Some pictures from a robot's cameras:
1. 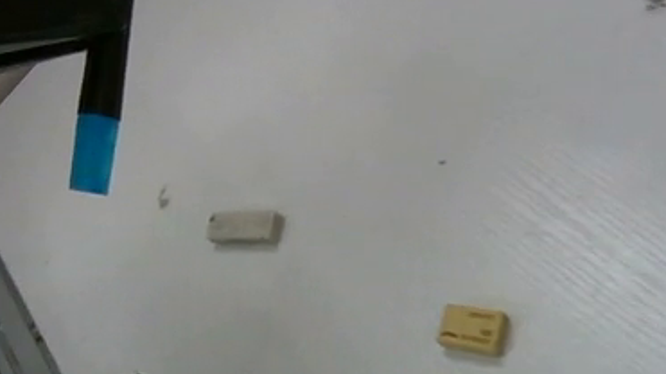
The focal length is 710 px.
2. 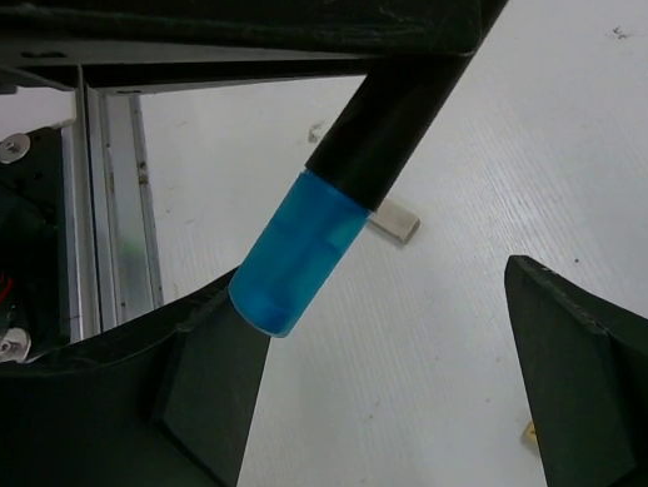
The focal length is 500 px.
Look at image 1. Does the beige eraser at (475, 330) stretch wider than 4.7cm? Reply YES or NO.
NO
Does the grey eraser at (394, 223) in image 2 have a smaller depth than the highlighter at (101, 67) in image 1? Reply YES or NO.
NO
